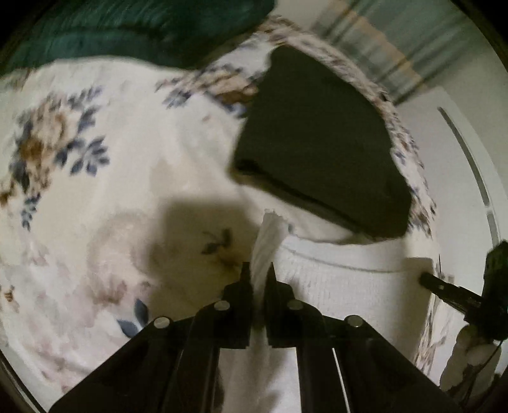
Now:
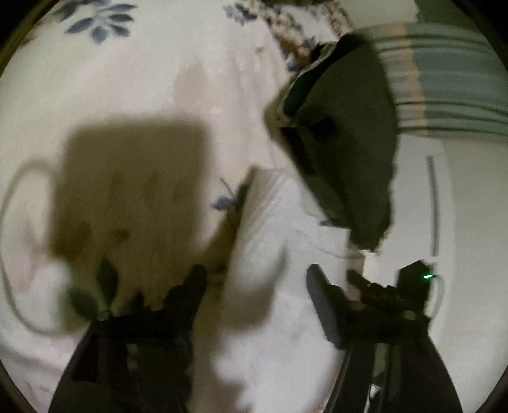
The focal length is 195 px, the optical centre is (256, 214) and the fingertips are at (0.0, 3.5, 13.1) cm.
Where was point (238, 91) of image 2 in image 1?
[198, 163]
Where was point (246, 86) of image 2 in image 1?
[204, 156]
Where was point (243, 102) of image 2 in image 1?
[205, 169]
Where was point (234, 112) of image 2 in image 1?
[200, 181]
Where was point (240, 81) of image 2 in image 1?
[198, 154]
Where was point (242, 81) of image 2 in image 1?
[200, 154]
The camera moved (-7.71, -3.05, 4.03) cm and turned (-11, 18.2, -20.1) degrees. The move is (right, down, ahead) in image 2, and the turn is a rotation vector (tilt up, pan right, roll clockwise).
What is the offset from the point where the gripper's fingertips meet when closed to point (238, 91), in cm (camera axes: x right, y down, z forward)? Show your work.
Match in image 1: (198, 163)
Lens distortion: significant, but it mostly cancels in the depth
With the camera's turn undone = (198, 163) rotated by (11, -18.2, 20.1) degrees = (148, 75)
Shift in x = 148 − 238 = -90 px
Pixels from centre = 148 − 256 = -108 px
Depth = (focal length × move right − pixels from centre × move ahead) ÷ shift = (195 × (-7.71) − (-108) × 4.03) ÷ (-90) = (-1503.45 − (-435.24)) ÷ (-90) = -1068.21 ÷ (-90) = 11.9 cm
Right of the camera ≈ -1.2 cm
Down from the camera ≈ -8.9 cm
Offset = (right, down, depth) − fingertips = (-1.2, -8.9, 11.9) − (0.0, 3.5, 13.1) = (-1.2, -12.4, -1.2) cm
Between the fingers? no
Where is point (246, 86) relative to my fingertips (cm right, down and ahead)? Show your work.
Match in image 1: (204, 156)
Lens distortion: significant, but it mostly cancels in the depth
With the camera's turn undone = (204, 156) rotated by (11, -18.2, 20.1) degrees = (159, 70)
Shift in x = 159 − 246 = -87 px
Pixels from centre = 159 − 256 = -97 px
Depth = (focal length × move right − pixels from centre × move ahead) ÷ shift = (195 × (-7.71) − (-97) × 4.03) ÷ (-87) = (-1503.45 − (-390.91)) ÷ (-87) = -1112.54 ÷ (-87) = 12.8 cm
Right of the camera ≈ -0.8 cm
Down from the camera ≈ -10.0 cm
Offset = (right, down, depth) − fingertips = (-0.8, -10.0, 12.8) − (0.0, 3.5, 13.1) = (-0.8, -13.5, -0.3) cm
Between the fingers? no
